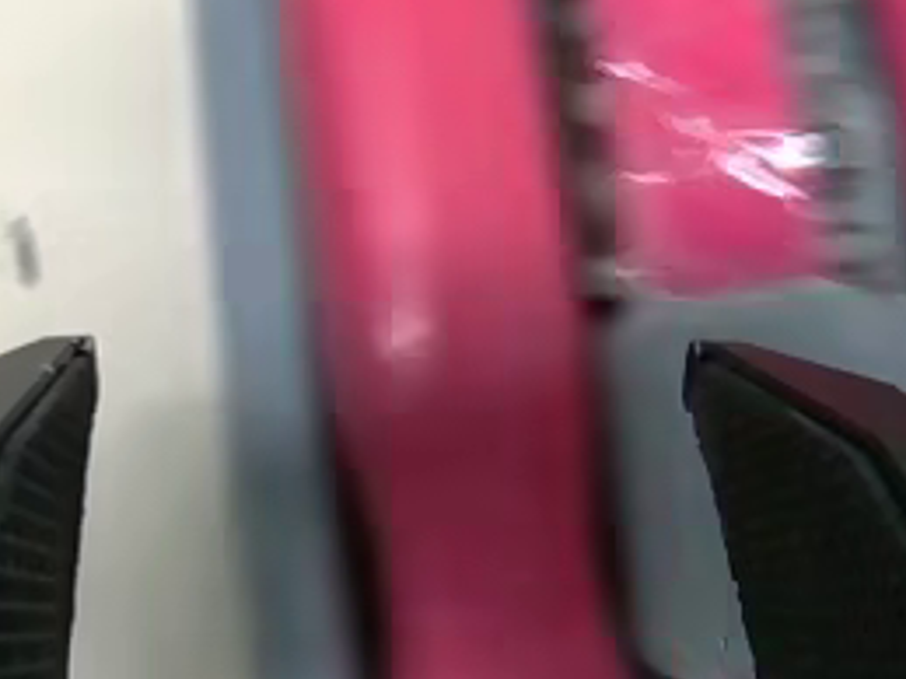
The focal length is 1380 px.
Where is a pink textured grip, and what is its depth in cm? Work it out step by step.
Location: (456, 341)
Edges: (316, 258), (568, 221)
Apparent size = √((568 − 316)² + (258 − 221)²) = 255 px
Real size ≈ 2.2 cm
Depth = focal length × real size ÷ apparent size = 1380 × 2.2 ÷ 255 = 11.9 cm
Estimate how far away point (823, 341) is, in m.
0.108
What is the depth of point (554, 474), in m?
0.108
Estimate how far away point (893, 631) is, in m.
0.072
